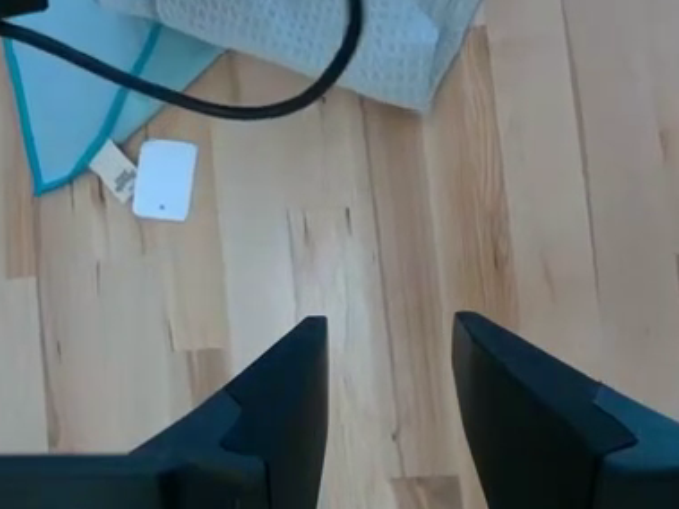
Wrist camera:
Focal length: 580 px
Suppose the small white tag at x=167, y=162 is dragged straight away from the teal hem. Which way does it move in the camera's view, right or left? Return JSON.

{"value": "right"}

If a finger tracing straight across the picture must touch the teal hem before the small white tag at x=167, y=162, does it start from the right or left? Return JSON.

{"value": "left"}

